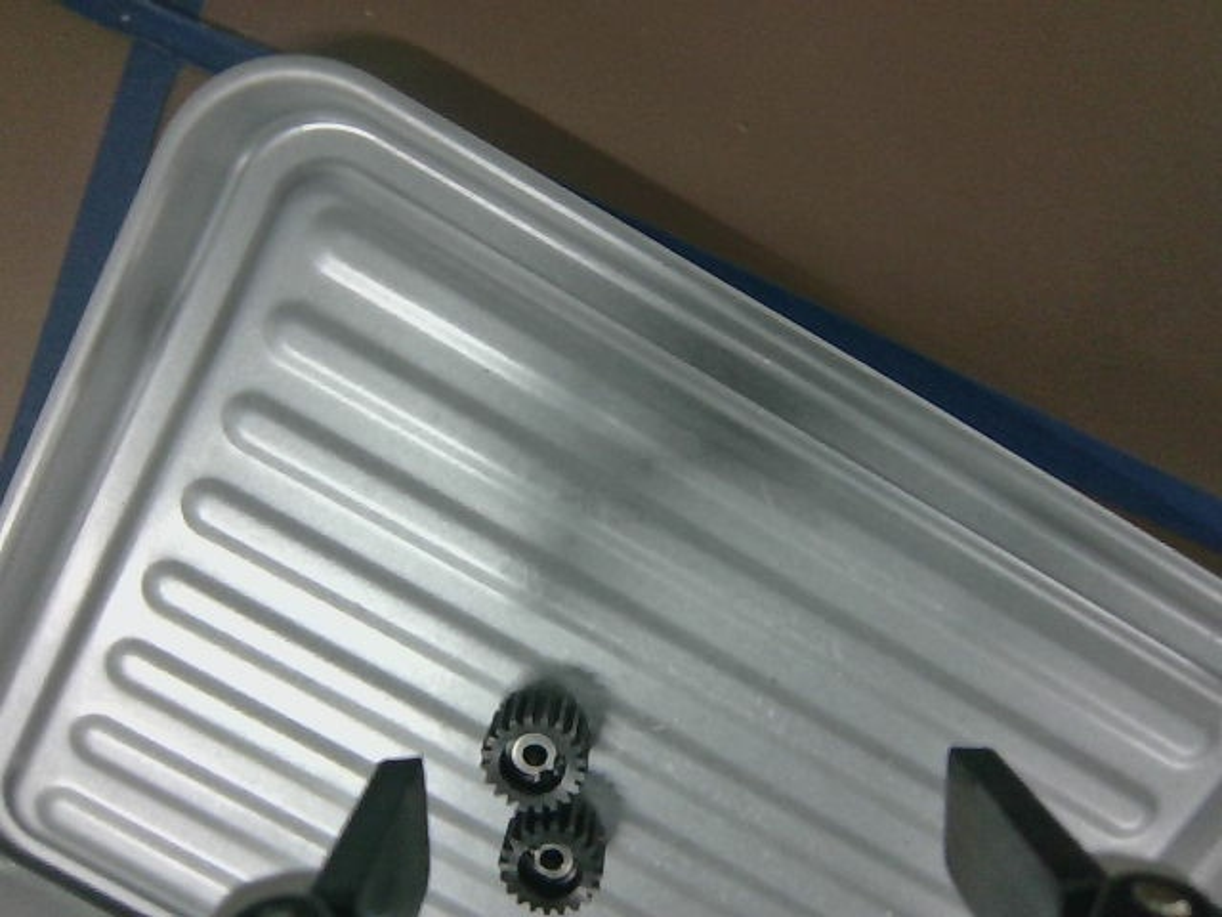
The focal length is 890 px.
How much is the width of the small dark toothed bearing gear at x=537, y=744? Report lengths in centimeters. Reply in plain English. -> Edge to edge, the small dark toothed bearing gear at x=537, y=744 spans 2.0 cm.
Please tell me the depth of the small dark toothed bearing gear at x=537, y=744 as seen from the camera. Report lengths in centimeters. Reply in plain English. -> The estimated depth of the small dark toothed bearing gear at x=537, y=744 from the camera is 18.0 cm.
